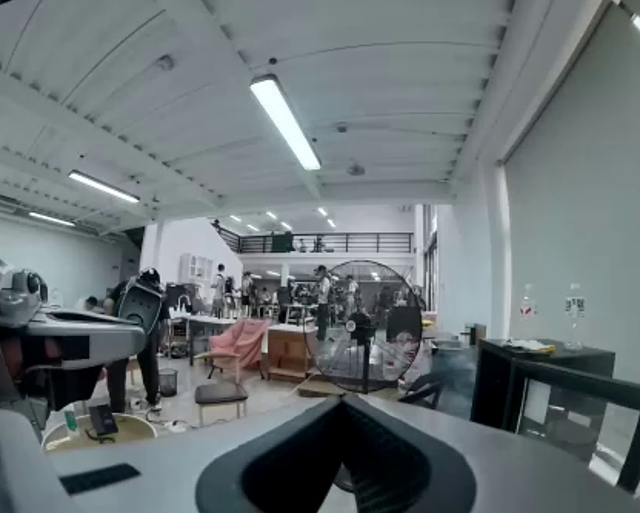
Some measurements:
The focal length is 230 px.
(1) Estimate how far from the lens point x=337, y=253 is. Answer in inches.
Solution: The depth is 165.8in.
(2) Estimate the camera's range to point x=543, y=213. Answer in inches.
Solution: That's 50.5in.
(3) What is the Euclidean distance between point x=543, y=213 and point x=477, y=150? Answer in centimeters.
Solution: Just about 123.4cm.
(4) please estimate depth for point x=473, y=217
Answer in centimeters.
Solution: The camera is 244.3cm from point x=473, y=217.
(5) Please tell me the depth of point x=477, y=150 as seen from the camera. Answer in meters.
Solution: 2.159m or so.
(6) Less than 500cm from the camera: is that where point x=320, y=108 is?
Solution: yes
